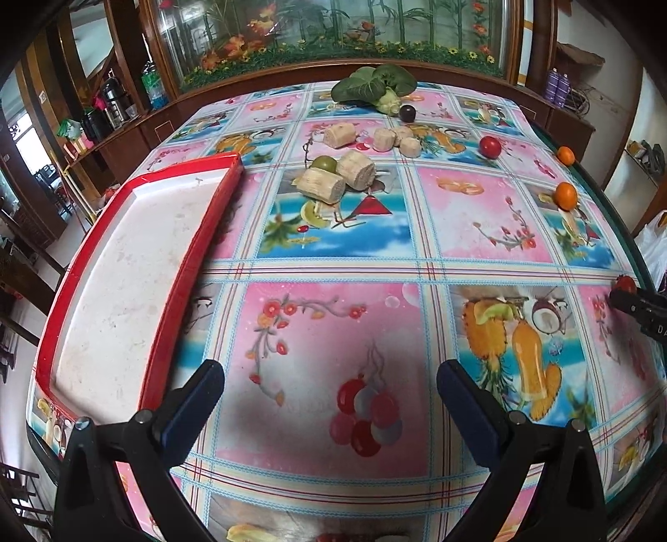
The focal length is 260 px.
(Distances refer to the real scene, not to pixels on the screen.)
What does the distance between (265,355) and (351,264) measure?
0.086 m

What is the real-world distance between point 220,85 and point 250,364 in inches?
53.43

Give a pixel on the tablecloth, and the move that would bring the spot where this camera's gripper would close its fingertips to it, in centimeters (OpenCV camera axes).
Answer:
[471, 217], offset (12.8, -9.8, 6.9)

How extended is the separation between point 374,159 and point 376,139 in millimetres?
27

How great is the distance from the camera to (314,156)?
0.889 feet

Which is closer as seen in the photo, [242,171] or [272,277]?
[272,277]

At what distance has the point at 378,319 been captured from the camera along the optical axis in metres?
0.158

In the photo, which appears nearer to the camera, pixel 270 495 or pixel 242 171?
pixel 270 495

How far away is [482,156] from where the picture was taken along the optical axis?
0.852ft

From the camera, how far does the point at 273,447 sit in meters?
0.120

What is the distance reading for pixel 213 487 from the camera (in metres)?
0.105

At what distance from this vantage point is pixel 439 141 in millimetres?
279

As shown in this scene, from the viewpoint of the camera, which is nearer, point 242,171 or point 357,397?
point 357,397

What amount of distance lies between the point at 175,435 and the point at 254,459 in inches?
2.92

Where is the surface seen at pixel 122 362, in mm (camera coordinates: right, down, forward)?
(-166, 60, 149)

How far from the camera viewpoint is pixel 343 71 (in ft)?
2.803

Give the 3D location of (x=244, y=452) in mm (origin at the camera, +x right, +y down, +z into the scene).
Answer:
(-48, 94, 118)

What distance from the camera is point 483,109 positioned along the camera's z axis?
1.139ft

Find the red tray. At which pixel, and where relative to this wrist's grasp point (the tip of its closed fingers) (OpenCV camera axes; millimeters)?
(179,284), offset (-102, -37, 23)
